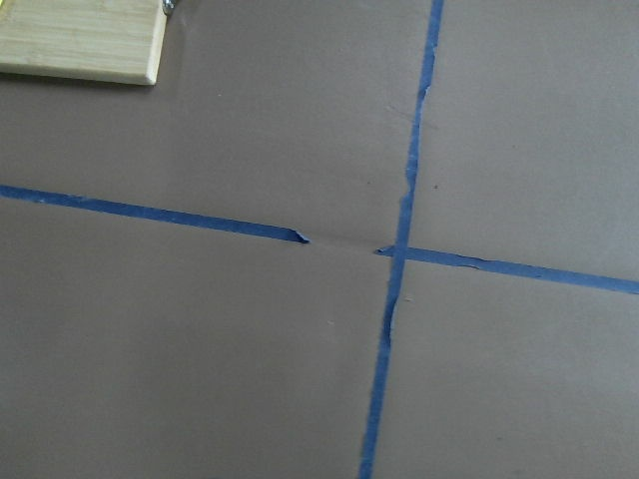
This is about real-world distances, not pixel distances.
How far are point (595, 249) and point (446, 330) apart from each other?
138mm

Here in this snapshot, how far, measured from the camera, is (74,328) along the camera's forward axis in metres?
0.36

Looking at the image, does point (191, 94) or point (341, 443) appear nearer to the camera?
point (341, 443)

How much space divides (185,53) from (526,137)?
29.5 centimetres

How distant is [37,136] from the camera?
382mm

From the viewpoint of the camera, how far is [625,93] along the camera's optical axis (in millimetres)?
387

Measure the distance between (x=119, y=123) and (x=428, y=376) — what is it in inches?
12.80

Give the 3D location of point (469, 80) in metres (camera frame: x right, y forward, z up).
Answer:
(0.125, 0.388, 0.133)

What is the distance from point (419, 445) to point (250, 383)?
0.458ft

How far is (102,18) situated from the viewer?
14.90 inches

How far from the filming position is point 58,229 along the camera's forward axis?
37.4 centimetres

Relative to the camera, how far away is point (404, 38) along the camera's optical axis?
0.39 meters

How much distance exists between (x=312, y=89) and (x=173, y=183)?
0.14 metres

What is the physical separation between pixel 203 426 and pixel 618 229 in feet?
1.21

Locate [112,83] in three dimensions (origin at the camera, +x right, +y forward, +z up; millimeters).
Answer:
(-175, 388, 130)

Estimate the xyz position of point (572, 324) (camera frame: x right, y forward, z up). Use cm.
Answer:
(20.0, 36.6, -6.9)

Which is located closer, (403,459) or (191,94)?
(403,459)

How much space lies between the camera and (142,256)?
0.37m

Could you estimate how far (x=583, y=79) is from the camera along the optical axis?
38.9cm

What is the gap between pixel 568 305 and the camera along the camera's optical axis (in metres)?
0.37

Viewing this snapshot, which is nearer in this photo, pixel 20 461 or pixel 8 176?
pixel 20 461
